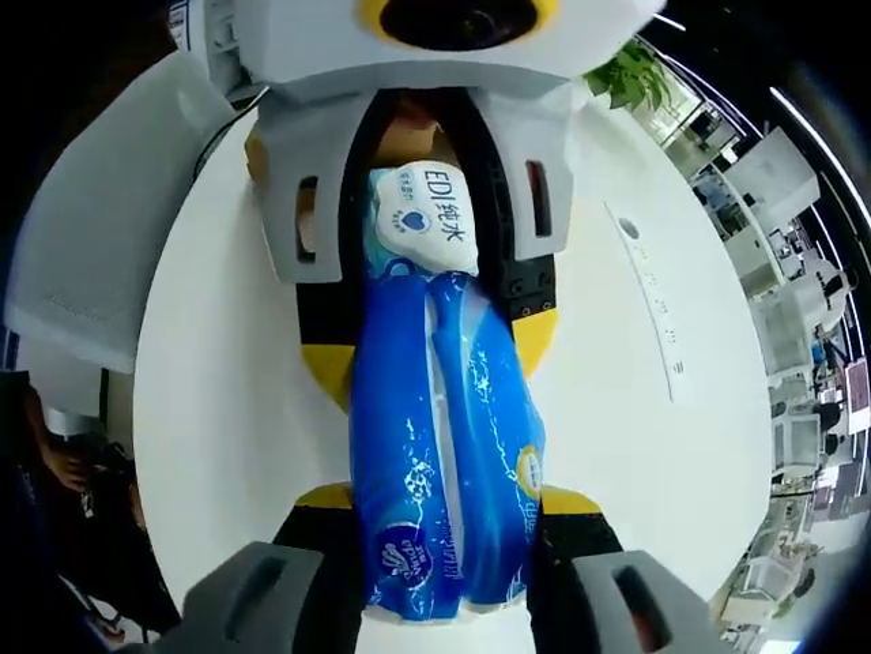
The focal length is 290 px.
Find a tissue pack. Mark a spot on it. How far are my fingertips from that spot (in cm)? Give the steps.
Where the fingertips would meet: at (472, 468), depth ≈ 12.8 cm
Tissue pack: at (445, 425), depth ≈ 8.0 cm
Ahead = object depth - fingertip depth = 8.0 - 12.8 = -4.8 cm
Right of the fingertips ≈ -1.2 cm
Down from the fingertips ≈ -3.4 cm
Straight-line distance = √(ahead² + right² + down²) = √((-4.8)² + (-1.2)² + (-3.4)²) = 6.0 cm
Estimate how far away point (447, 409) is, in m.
0.083
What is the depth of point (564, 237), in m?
0.089
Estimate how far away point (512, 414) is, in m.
0.087
